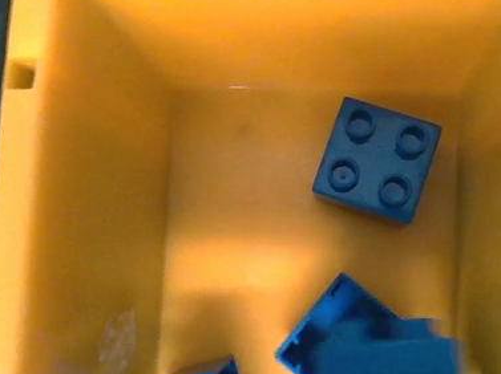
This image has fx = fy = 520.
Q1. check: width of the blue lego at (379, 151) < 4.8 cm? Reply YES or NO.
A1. YES

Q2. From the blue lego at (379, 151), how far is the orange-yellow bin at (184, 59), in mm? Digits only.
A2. 65

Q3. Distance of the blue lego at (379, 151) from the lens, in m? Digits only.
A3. 0.157

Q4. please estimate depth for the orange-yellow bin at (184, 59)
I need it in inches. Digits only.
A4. 6.1

